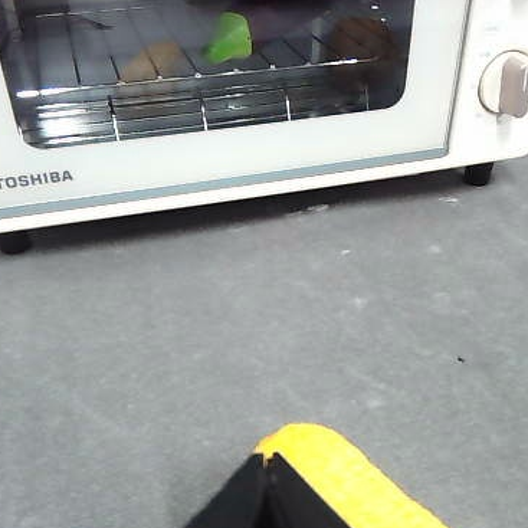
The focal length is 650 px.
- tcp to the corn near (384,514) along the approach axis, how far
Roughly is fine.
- Around 5 centimetres forward.
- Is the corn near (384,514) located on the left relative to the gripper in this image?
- No
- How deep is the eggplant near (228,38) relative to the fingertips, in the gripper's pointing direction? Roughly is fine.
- Looks like 28 centimetres.
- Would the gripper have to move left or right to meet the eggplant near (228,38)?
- Left for the eggplant near (228,38).
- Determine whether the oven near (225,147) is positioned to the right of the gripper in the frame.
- No
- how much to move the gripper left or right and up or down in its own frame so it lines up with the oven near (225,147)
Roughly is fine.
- Move the gripper 2 centimetres left and 4 centimetres up.
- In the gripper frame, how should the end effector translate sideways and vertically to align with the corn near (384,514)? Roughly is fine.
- The sideways and vertical offset from the gripper's axis to the corn near (384,514) is 3 centimetres right and 4 centimetres down.
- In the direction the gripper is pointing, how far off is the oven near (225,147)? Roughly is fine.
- Estimated 29 centimetres.
